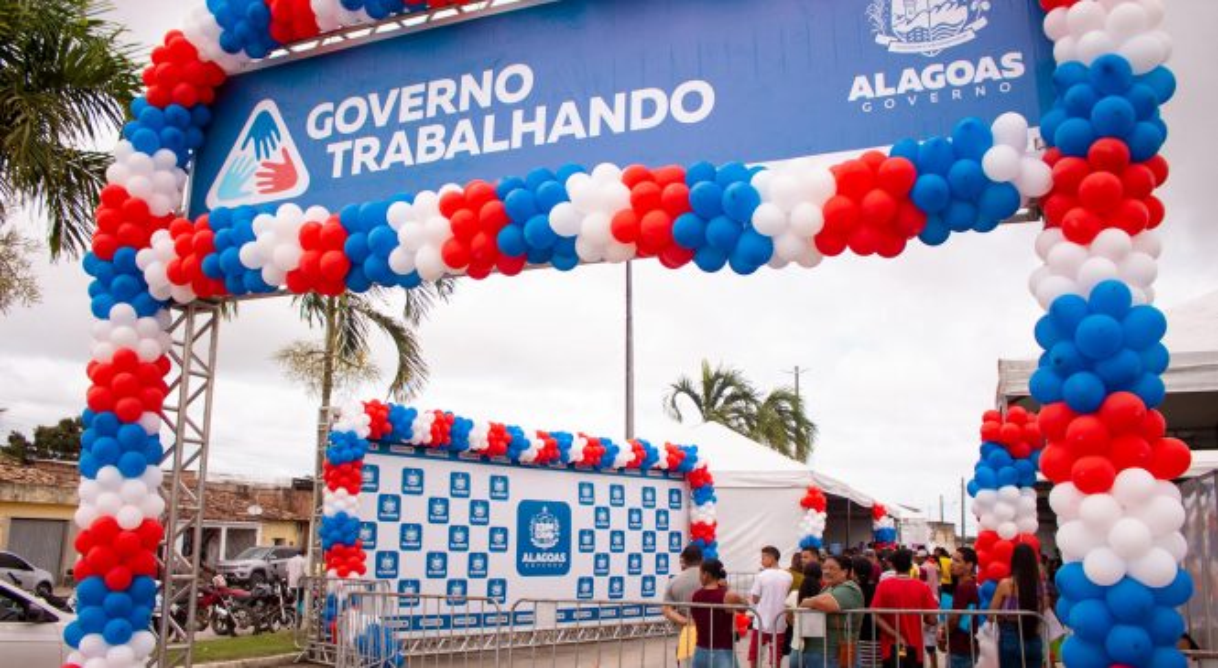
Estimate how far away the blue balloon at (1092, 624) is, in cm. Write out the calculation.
Opposite edges: (1066, 619), (1113, 619)
Physical span: about 21.7 cm
Span in pixels = 1113 - 1066 = 47 px
Focal length: about 990 px
Depth = focal length * physical span / span in pixels = 990 * 21.7 / 47 = 457.1 cm
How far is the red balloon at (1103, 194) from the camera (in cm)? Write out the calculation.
Opposite edges: (1077, 192), (1124, 192)
Physical span: about 23.1 cm
Span in pixels = 1124 - 1077 = 47 px
Depth = focal length * physical span / span in pixels = 990 * 23.1 / 47 = 486.6 cm
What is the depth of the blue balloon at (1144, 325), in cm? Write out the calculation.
Opposite edges: (1139, 304), (1139, 351)
Physical span: about 22.2 cm
Span in pixels = 351 - 304 = 47 px
Depth = focal length * physical span / span in pixels = 990 * 22.2 / 47 = 467.6 cm
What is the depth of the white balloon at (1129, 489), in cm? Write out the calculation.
Opposite edges: (1146, 470), (1120, 506)
Physical span: about 20.2 cm
Span in pixels = sqrt((1146 - 1120)^2 + (506 - 470)^2) = 44 px
Depth = focal length * physical span / span in pixels = 990 * 20.2 / 44 = 454.5 cm
